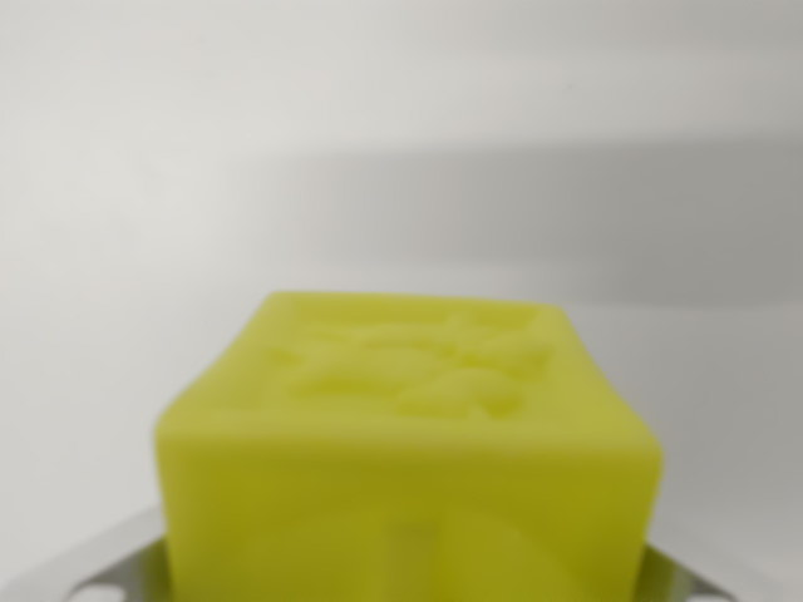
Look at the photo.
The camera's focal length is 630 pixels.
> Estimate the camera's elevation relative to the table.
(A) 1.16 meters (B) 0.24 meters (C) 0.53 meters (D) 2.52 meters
B
